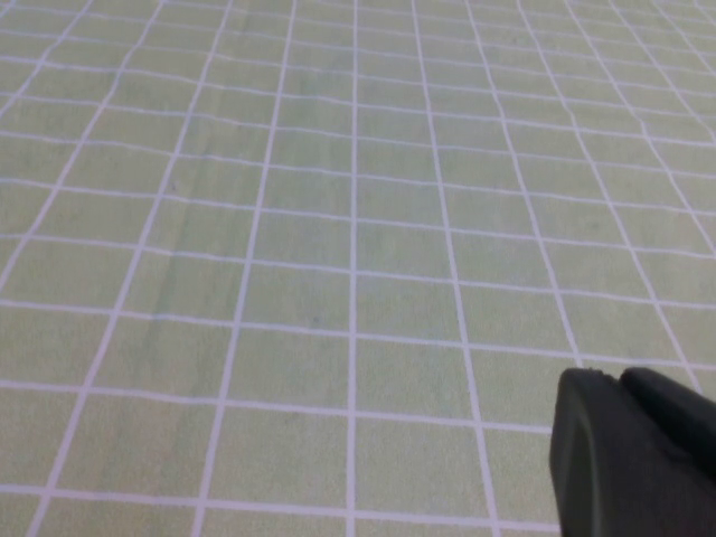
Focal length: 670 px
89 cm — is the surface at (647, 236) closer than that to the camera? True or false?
true
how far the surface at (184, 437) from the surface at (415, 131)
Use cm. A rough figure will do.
I'd say 25 cm.
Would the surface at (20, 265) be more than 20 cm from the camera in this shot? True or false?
true
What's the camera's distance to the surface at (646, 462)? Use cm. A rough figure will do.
The camera is 8 cm from the surface at (646, 462).
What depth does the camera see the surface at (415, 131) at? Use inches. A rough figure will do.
Roughly 16 in.
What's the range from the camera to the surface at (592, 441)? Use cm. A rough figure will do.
Depth: 8 cm.
